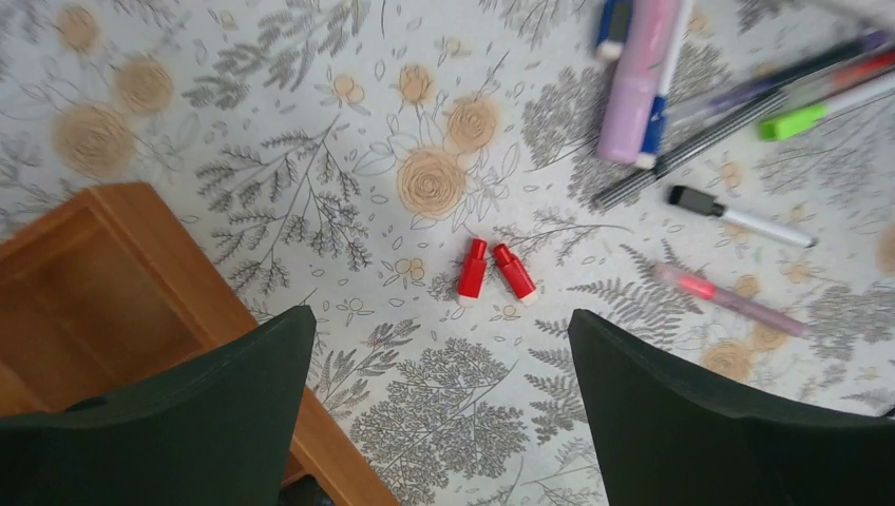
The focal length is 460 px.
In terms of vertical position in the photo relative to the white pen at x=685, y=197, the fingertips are further down.
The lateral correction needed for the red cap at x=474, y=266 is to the right.
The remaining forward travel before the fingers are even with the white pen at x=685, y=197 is 0.120 metres.
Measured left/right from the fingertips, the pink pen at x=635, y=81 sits 0.105 metres to the right.
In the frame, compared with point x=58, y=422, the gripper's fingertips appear higher.
